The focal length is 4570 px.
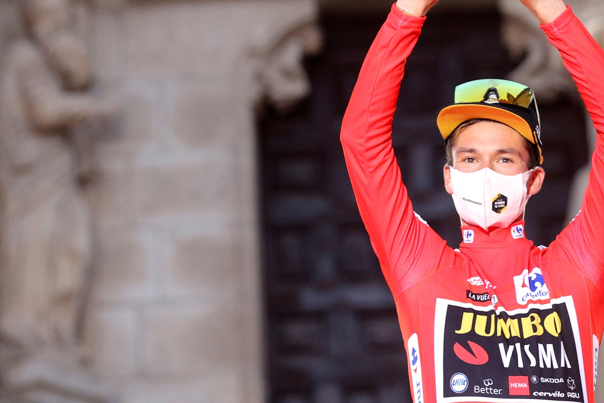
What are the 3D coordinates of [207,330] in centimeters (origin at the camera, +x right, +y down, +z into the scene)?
(-38, 52, 1850)

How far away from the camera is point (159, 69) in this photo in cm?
1905

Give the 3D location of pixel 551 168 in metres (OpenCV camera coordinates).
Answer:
(1.05, -0.14, 19.23)

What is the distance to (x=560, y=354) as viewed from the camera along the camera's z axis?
8959 millimetres

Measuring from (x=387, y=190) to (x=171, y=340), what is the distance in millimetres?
9180

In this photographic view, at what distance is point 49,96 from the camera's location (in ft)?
59.1

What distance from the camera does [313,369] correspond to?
19046 mm

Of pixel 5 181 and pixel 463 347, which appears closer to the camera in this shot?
pixel 463 347

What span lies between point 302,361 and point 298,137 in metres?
1.03

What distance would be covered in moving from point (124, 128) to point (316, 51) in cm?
98

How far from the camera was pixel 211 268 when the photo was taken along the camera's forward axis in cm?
1864

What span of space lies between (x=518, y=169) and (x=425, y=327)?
431 millimetres

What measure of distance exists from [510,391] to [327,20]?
425 inches

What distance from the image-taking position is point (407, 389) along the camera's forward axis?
18.9m

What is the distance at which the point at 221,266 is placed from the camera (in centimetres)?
1864

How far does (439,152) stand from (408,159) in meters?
0.14

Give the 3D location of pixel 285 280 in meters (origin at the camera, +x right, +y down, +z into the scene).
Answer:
(-0.07, 0.33, 19.25)

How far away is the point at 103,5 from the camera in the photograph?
1913cm

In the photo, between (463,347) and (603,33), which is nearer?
(463,347)

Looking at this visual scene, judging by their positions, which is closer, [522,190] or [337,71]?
[522,190]

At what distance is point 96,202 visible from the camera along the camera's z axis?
1867cm
